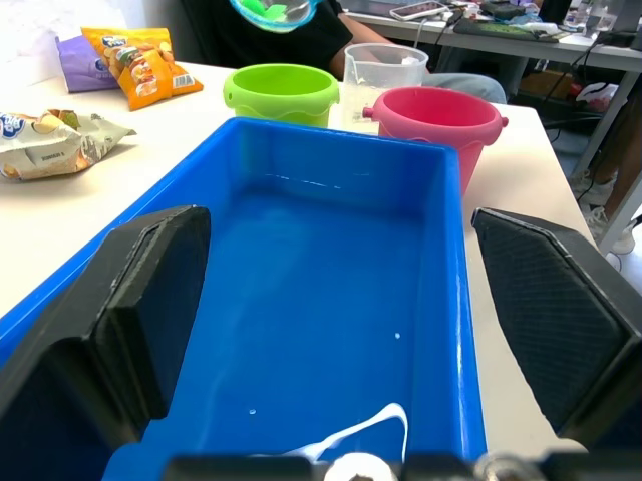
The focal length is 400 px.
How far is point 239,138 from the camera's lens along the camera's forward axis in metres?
0.326

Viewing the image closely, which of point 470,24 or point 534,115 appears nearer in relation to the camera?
point 534,115

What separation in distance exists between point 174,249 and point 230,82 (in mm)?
335

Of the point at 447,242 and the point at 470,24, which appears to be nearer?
the point at 447,242

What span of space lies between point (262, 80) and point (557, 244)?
40.1 centimetres

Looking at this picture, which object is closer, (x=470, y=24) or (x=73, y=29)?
(x=73, y=29)

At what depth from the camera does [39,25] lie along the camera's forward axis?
0.605 m

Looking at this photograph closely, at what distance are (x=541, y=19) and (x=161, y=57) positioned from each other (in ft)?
3.845

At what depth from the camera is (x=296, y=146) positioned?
0.328 meters

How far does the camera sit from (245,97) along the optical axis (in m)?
0.349

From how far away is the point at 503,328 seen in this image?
3.37 inches

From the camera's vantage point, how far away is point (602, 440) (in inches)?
2.38

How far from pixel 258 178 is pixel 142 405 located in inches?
11.83

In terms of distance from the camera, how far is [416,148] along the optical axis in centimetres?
30.2

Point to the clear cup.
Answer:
(384, 69)

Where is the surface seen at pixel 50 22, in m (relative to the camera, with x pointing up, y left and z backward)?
(0.352, 0.428, -0.619)

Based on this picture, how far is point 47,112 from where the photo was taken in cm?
34.8

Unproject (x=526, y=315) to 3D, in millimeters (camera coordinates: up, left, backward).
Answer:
(-14, -40, -75)
